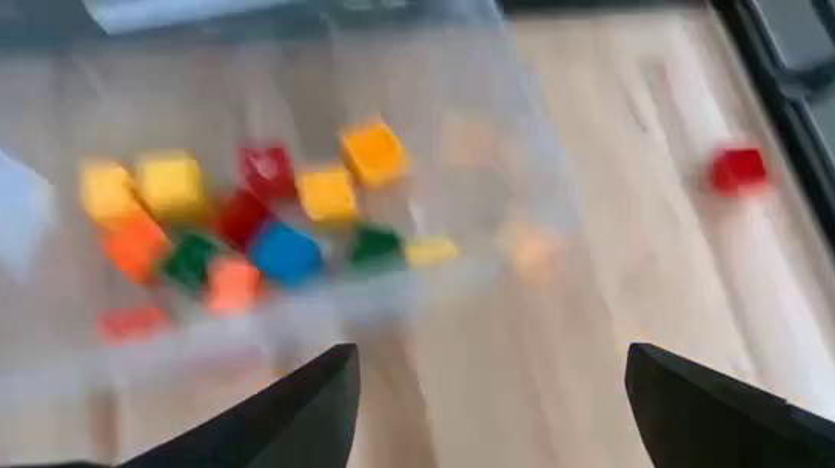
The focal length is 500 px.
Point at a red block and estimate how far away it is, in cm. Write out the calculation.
Pixel: (265, 162)
Edge pixels: (243, 176), (292, 170)
Size in pixels = √((292 - 243)² + (176 - 170)²) = 49 px
Physical size ≈ 3.2 cm
Distance = focal length · physical size / size in pixels = 500 · 3.2 / 49 = 32.7 cm
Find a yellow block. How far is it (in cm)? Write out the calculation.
Pixel: (111, 205)
Edge pixels: (81, 200), (133, 184)
Size in pixels = √((133 - 81)² + (200 - 184)²) = 54 px
Physical size ≈ 3.1 cm
Distance = focal length · physical size / size in pixels = 500 · 3.1 / 54 = 28.7 cm
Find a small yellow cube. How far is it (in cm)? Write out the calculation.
Pixel: (372, 145)
Edge pixels: (362, 127), (390, 182)
Size in pixels = √((390 - 362)² + (182 - 127)²) = 62 px
Physical size ≈ 4.3 cm
Distance = focal length · physical size / size in pixels = 500 · 4.3 / 62 = 34.7 cm
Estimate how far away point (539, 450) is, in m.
0.308
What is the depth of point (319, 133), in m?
0.363
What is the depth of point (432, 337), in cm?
32.4
